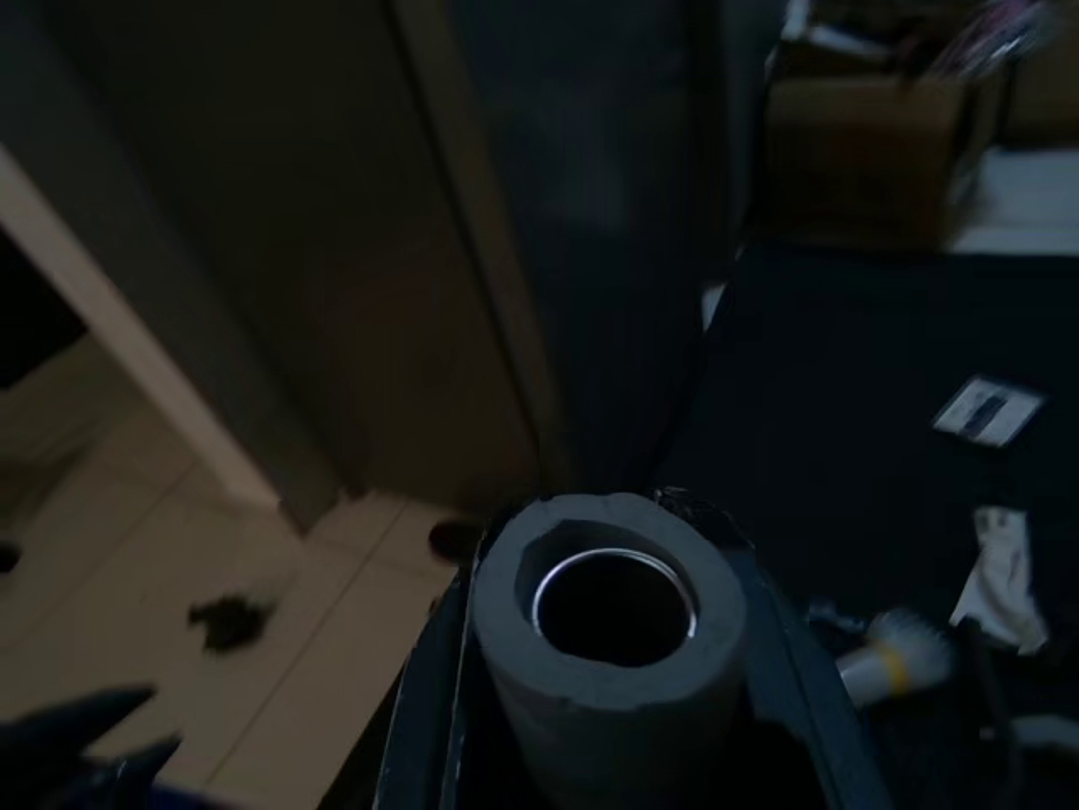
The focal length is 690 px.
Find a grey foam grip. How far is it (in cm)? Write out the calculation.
Pixel: (612, 734)
Opposite edges: (484, 652), (742, 652)
Size in the image = 742 - 484 = 258 px
Actual size ≈ 2.3 cm
Depth = focal length * actual size / size in the image = 690 * 2.3 / 258 = 6.2 cm
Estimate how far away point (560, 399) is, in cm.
84.4
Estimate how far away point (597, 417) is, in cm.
93.3
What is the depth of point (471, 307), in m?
0.784
